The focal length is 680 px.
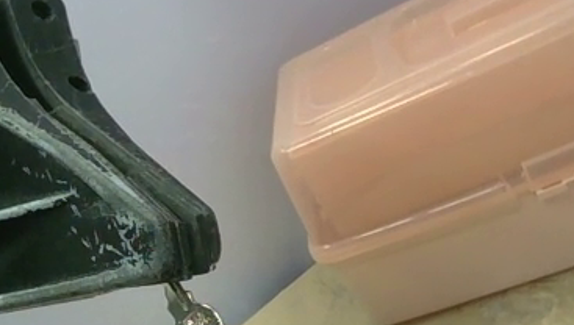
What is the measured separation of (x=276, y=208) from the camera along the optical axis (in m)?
0.766

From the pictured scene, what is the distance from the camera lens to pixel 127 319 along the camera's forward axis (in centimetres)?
71.0

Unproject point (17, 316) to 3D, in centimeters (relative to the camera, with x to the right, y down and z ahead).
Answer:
(-27.2, 15.5, 65.6)

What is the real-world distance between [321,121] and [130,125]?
0.752 ft

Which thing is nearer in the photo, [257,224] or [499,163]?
[499,163]

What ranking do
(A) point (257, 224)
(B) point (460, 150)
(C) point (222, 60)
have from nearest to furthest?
(B) point (460, 150) → (C) point (222, 60) → (A) point (257, 224)

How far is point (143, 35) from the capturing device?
0.658m

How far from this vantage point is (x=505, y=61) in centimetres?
48.7

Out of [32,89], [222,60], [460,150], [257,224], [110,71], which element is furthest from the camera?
[257,224]

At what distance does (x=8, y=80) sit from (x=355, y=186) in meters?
0.378

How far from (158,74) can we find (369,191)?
0.855 feet

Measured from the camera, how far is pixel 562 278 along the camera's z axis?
0.571 m

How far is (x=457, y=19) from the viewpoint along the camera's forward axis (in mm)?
559

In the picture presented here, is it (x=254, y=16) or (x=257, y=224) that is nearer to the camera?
(x=254, y=16)

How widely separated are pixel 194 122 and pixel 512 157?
0.322 meters

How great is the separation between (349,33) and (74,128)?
1.620ft

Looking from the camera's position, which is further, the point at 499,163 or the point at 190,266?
the point at 499,163

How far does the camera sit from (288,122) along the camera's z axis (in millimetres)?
560

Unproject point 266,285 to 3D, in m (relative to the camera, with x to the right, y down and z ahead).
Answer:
(-0.025, 0.142, 0.780)

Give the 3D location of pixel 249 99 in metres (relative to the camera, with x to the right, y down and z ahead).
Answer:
(-0.042, -0.066, 0.724)

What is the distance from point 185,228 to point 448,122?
386 mm

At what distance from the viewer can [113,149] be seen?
0.171 meters

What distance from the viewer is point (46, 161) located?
6.56 inches
